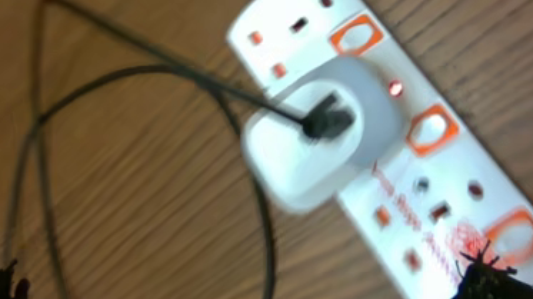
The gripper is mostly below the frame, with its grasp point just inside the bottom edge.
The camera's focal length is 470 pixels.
Say the depth of the white oblong power-strip socket located at column 435, row 203.
(1) 187.6 cm
(2) 19.9 cm
(3) 88.8 cm
(4) 42.1 cm
(2) 19.9 cm
Give the horizontal offset in the image from the fingertips to the white oblong power-strip socket located at column 435, row 203.
(1) right by 8.5 cm
(2) left by 8.5 cm
(1) right by 8.5 cm
